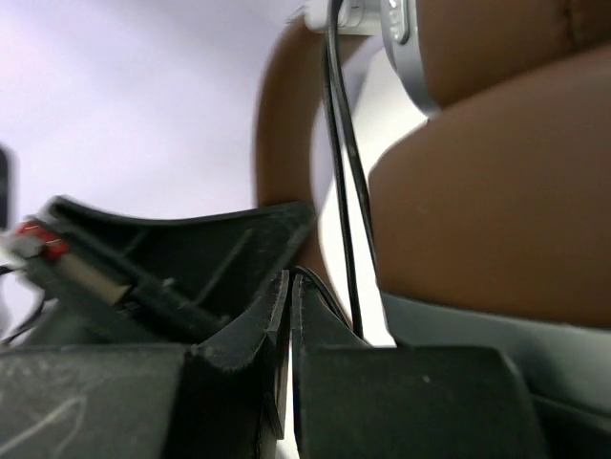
How far does the camera sit from pixel (285, 107)? [centimetres]
around 18.2 cm
Camera-to-pixel (250, 332) range? [centimetres]
around 8.8 cm
Compute the depth of pixel (102, 18) in camera coordinates. [centimetres]
around 65.0 cm
Pixel (250, 332) to pixel (285, 107), how far? [centimetres]
around 12.6 cm
How far away from the viewer does pixel (19, 34) sit? [centimetres]
around 60.6 cm
